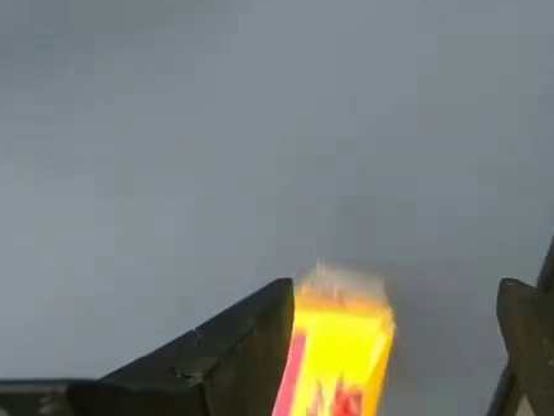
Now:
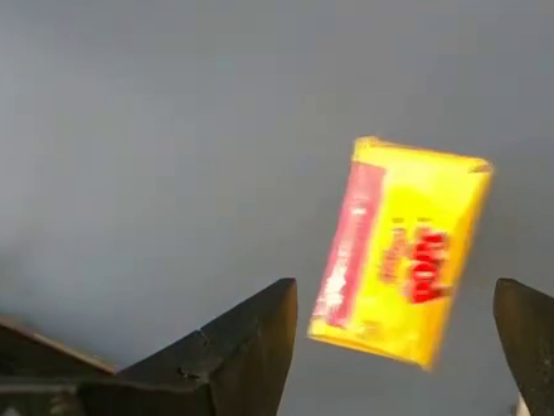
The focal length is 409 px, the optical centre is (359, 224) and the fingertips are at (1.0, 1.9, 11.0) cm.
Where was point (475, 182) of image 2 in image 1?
[381, 342]
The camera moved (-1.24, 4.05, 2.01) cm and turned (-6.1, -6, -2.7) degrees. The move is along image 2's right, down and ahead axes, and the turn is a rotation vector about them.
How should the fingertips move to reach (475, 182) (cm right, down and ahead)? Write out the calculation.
Same point in image 1: (381, 342)
Lens distortion: small
With the camera's turn undone = (381, 342) rotated by (6.1, 6, 2.7) degrees = (419, 299)
Disparity in y = 299 - 182 = 117 px
Pixels from centre = 299 - 224 = 75 px
Depth = (focal length * move down - pixels from centre * move ahead) / disparity = (409 * 4.05 - 75 * 2.01) / 117 = (1656.45 - 150.75) / 117 = 1505.7 / 117 = 12.9 cm
Right of the camera = (x - centre x) * depth / focal length = (475 - 359) * 12.9 / 409 = 3.7 cm
Down from the camera = (y - centre y) * depth / focal length = (182 - 224) * 12.9 / 409 = -1.3 cm
From the fingertips = (right, down, depth) - fingertips = (3.7, -1.3, 12.9) - (1.0, 1.9, 11.0) = (2.7, -3.2, 1.9) cm
Would closing now pinch that exact spot? no
